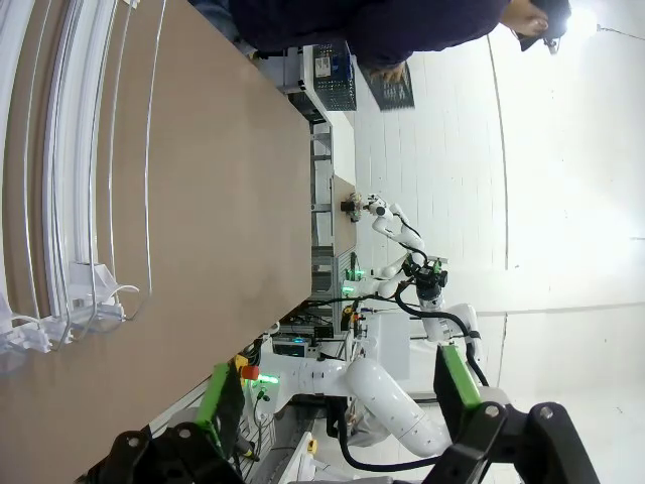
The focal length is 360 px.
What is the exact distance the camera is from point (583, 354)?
3933 millimetres

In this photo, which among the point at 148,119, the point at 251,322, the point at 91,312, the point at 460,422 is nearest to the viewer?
the point at 460,422

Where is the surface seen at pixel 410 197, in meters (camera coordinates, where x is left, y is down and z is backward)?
(-1.049, -0.820, -4.565)

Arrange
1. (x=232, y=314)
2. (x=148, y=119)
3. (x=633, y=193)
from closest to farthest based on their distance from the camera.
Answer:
(x=148, y=119) → (x=232, y=314) → (x=633, y=193)

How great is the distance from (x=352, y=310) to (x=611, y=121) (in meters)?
4.487

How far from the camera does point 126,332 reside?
37.3cm

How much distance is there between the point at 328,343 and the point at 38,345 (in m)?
3.020

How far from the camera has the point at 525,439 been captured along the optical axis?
9.4cm

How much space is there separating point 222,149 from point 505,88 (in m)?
4.990

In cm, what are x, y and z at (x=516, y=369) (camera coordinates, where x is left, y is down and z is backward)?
(-242.9, 140.9, -416.5)

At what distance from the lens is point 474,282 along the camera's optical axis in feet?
14.244

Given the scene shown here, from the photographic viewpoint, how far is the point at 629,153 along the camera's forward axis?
3.707 metres

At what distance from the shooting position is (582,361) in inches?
154.96

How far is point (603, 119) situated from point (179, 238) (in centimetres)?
556.2

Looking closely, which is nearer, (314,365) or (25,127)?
(25,127)

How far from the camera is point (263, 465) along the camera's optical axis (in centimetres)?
110.5

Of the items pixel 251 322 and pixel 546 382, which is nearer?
pixel 251 322

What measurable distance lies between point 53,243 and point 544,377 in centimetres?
513.4

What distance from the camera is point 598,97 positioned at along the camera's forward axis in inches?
148.53

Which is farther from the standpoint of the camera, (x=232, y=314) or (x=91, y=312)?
(x=232, y=314)

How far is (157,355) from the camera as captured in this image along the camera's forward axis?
43.1 centimetres

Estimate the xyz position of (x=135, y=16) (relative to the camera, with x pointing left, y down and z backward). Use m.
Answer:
(0.240, -0.302, -0.334)

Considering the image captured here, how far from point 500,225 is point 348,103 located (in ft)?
11.425
